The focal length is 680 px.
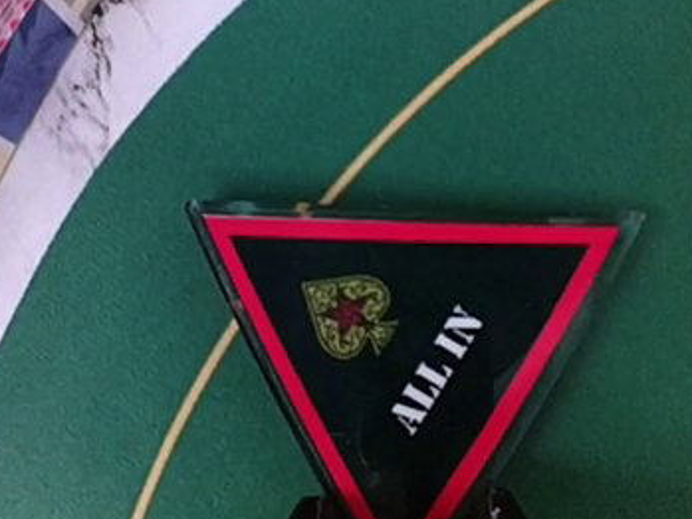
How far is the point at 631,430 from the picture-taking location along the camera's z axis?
9.9 centimetres

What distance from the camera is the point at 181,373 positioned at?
0.355ft

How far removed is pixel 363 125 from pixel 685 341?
0.207 feet

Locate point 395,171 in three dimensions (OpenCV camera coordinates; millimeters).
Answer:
(8, -14, 109)

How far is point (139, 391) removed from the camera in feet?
0.357

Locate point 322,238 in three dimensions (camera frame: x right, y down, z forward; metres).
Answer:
(-0.003, -0.003, 0.097)

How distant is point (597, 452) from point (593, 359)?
1.5cm

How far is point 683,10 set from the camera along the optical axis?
0.350 ft

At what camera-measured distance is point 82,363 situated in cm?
11.0

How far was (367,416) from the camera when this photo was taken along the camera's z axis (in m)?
0.096

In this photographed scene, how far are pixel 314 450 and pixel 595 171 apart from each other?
0.062 m

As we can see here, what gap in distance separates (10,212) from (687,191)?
120 mm

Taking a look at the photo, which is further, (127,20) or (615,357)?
(127,20)

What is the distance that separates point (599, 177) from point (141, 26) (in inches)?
3.43

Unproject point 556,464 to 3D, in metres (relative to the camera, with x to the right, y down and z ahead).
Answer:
(0.032, 0.032, 0.099)

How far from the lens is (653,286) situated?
101mm

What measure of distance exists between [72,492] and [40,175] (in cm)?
5.7

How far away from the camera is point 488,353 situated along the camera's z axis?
0.094 metres

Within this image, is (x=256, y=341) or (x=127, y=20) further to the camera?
(x=127, y=20)

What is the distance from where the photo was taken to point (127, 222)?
0.370ft
